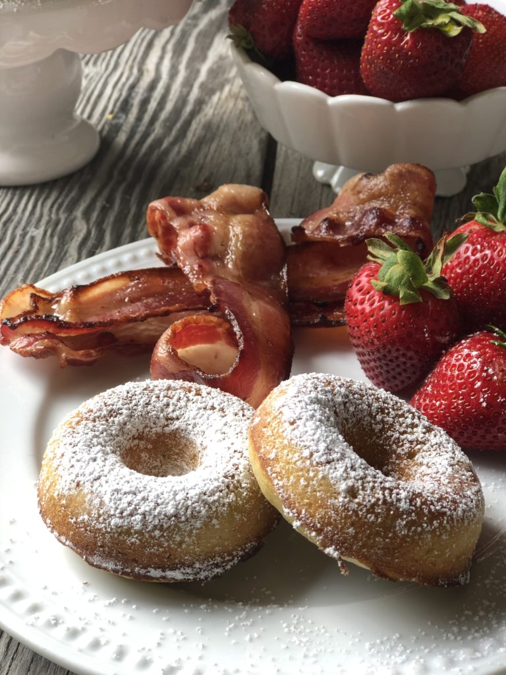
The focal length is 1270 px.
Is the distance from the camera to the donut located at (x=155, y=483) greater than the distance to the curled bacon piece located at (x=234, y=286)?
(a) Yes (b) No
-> b
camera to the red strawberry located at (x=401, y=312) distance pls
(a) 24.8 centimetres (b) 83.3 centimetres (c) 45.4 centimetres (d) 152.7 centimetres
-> c
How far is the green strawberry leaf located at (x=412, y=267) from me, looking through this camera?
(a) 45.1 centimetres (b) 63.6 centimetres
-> a
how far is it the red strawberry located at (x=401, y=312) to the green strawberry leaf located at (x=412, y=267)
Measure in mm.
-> 17 millimetres
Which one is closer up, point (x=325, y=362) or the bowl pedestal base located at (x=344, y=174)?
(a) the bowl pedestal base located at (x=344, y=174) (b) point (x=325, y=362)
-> b
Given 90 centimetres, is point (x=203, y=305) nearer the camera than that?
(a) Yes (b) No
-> a
